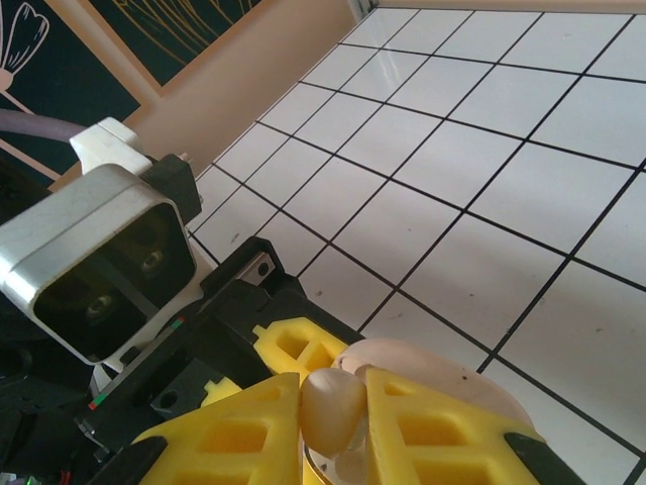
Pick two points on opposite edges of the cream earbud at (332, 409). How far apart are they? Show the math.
Actual span ≈ 1.7 cm
Opposite edges: (332, 368), (332, 456)
Span in pixels = 456 − 368 = 88 px
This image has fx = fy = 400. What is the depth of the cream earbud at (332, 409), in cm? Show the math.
Distance = focal length × actual span / span in pixels = 400 × 1.7 / 88 = 7.7 cm
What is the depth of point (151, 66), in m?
0.594
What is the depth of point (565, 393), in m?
0.263
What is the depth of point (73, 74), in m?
0.541
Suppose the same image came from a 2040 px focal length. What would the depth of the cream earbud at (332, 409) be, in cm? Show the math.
Distance = focal length × actual span / span in pixels = 2040 × 1.7 / 88 = 39.4 cm
